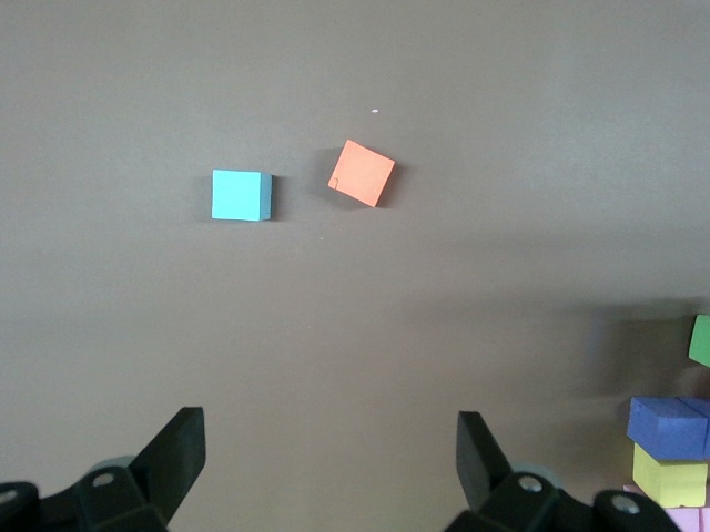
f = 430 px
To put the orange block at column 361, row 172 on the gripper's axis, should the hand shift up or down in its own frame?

up

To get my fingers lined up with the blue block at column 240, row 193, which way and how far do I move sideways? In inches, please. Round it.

left 5 inches

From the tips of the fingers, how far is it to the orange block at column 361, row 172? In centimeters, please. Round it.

approximately 39 centimeters

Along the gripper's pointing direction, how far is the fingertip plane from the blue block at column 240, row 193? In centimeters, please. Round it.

approximately 37 centimeters

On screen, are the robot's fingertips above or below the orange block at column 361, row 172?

below

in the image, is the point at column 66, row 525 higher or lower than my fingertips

lower

